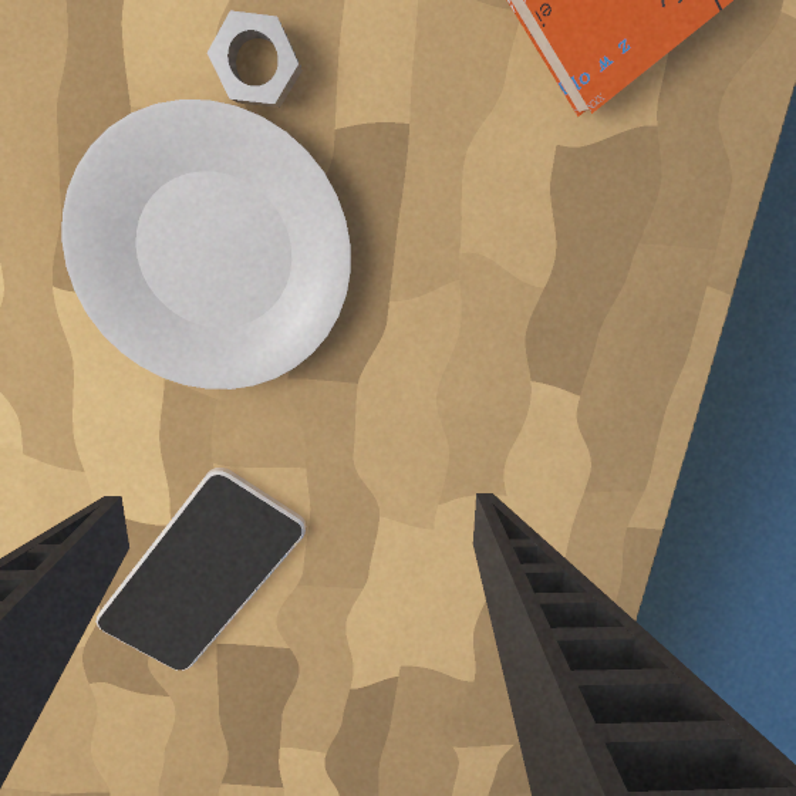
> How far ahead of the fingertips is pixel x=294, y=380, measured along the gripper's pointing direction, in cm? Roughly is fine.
Approx. 26 cm
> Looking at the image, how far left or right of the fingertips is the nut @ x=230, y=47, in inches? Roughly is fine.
2 in to the left
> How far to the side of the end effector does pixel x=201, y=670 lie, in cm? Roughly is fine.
12 cm to the left
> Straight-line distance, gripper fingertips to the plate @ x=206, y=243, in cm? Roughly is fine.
Approx. 27 cm
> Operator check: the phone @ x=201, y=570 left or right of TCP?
Left
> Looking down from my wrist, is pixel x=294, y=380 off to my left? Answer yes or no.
Yes
